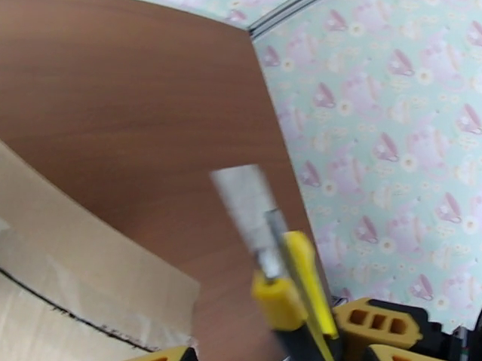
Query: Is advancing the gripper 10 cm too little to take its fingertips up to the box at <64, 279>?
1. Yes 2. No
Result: 2
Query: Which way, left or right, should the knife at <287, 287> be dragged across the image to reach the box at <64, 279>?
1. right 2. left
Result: 2
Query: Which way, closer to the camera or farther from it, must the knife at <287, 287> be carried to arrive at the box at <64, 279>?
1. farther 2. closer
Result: 1
